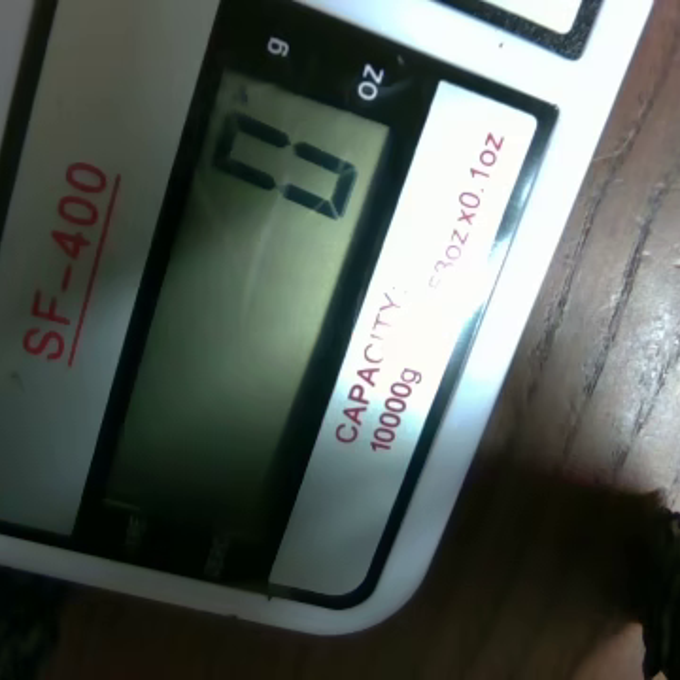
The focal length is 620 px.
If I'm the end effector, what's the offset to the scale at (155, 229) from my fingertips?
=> Left by 22 mm / up by 53 mm / back by 2 mm
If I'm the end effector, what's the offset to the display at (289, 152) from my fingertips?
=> Left by 6 mm / up by 61 mm / forward by 1 mm
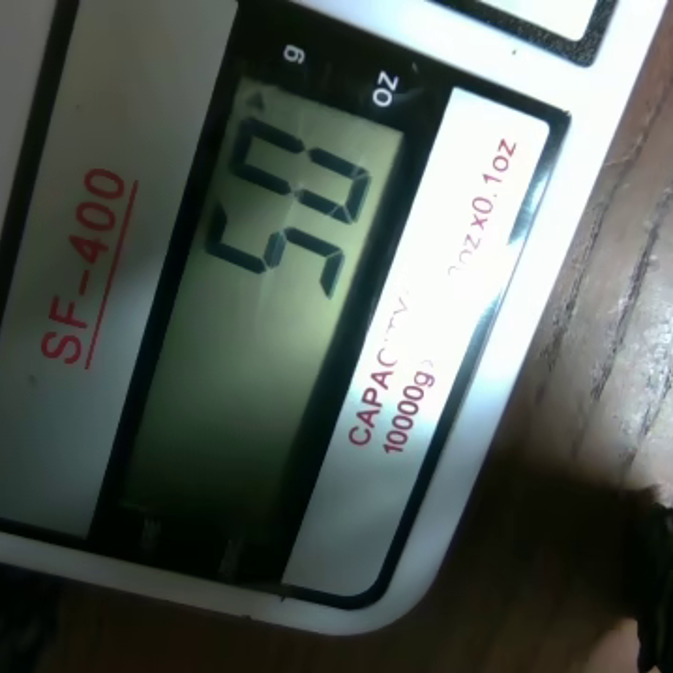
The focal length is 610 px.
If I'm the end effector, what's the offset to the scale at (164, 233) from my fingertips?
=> Left by 21 mm / up by 52 mm / back by 3 mm
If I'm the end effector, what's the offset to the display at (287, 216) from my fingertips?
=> Left by 7 mm / up by 54 mm / back by 1 mm
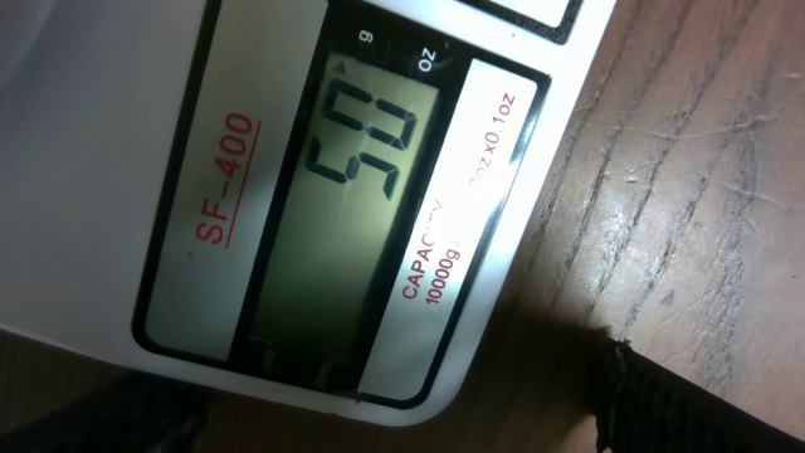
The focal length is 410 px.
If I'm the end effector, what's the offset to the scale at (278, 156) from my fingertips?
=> Left by 21 mm / up by 52 mm / back by 3 mm
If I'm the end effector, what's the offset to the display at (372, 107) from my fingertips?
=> Left by 4 mm / up by 60 mm / forward by 1 mm
